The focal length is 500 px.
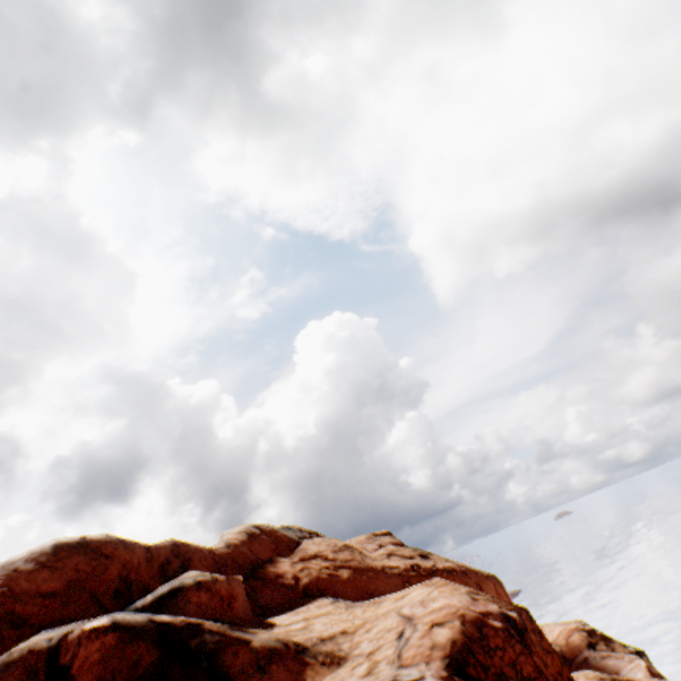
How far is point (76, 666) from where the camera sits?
1677cm

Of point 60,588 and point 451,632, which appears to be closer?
point 451,632

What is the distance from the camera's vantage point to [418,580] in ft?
111

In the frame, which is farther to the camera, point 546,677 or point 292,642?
point 292,642

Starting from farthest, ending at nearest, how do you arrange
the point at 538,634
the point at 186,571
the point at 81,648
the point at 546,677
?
the point at 186,571, the point at 538,634, the point at 546,677, the point at 81,648

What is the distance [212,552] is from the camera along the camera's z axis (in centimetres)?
2944

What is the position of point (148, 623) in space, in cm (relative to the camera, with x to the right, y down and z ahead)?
(-692, 1032, 1889)

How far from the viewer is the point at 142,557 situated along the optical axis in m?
25.6

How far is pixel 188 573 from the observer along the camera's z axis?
82.2 ft

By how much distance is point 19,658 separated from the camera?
17.2 metres

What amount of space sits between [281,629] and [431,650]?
7348 mm

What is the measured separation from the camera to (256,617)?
26.0 metres

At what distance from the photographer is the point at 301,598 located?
29.2m

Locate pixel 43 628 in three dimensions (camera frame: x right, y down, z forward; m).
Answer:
(-12.12, 11.85, 21.36)

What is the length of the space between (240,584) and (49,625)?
27.2 ft

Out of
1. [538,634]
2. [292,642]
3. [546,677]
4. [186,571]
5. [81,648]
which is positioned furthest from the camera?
[186,571]

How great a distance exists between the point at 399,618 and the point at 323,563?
1214 centimetres

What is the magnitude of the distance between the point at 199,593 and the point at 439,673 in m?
10.8

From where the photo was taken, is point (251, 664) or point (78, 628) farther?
point (251, 664)

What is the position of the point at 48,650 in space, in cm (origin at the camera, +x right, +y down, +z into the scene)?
(-950, 1016, 1706)

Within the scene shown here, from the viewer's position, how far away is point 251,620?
2474 centimetres

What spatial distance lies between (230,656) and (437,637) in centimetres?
747

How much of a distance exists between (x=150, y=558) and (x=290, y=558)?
10.2m
